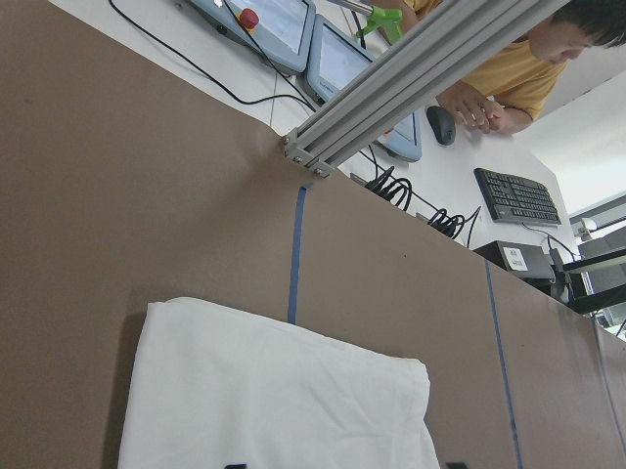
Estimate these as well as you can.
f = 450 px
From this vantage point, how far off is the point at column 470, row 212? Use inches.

41.6 in

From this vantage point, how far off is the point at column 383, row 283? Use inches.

22.5 in

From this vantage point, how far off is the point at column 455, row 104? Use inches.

45.3 in

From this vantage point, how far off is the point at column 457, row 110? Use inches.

45.6 in

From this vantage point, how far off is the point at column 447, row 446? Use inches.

20.9 in

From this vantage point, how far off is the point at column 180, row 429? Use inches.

13.4 in

